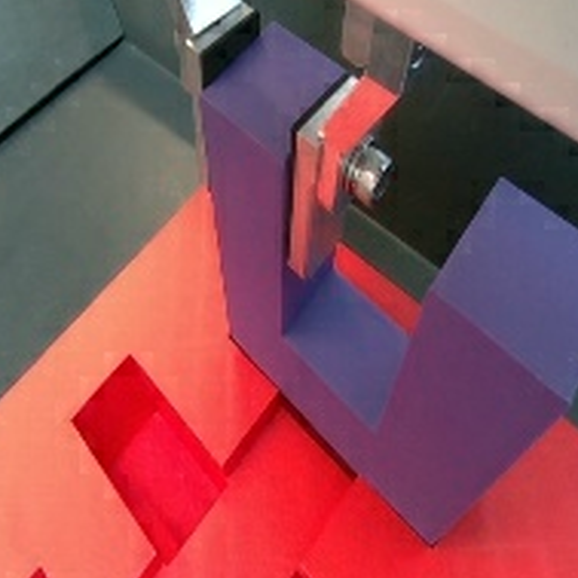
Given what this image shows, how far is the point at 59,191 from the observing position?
341mm

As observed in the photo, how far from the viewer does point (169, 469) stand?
9.14 inches

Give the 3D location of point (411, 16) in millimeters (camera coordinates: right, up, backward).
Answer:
(19, 32, -77)

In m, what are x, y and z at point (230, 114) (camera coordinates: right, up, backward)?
(-0.015, 0.034, -0.124)

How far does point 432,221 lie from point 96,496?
0.677 feet

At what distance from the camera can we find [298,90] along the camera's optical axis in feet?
0.414

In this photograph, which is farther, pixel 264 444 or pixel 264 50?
pixel 264 444

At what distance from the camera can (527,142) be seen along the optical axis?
0.761 ft

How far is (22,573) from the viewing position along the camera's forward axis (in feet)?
0.558

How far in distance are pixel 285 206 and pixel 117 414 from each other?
139 mm

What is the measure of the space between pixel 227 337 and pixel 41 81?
0.290 metres

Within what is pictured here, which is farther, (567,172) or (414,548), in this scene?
(567,172)

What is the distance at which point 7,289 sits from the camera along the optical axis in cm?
30.1

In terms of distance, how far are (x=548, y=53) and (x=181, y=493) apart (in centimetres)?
20.7

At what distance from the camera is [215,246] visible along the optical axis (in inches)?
9.41

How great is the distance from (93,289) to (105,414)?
0.334 feet

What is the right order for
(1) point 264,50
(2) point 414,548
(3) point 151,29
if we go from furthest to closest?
(3) point 151,29, (2) point 414,548, (1) point 264,50

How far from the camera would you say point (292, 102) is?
124 millimetres

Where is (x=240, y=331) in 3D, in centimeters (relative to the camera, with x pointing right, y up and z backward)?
(-2.1, -1.3, -19.7)

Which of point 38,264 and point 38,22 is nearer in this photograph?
point 38,264

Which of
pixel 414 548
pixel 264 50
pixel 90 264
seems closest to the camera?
pixel 264 50

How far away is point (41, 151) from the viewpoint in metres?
0.363

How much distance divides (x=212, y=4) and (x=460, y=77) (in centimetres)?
15.6
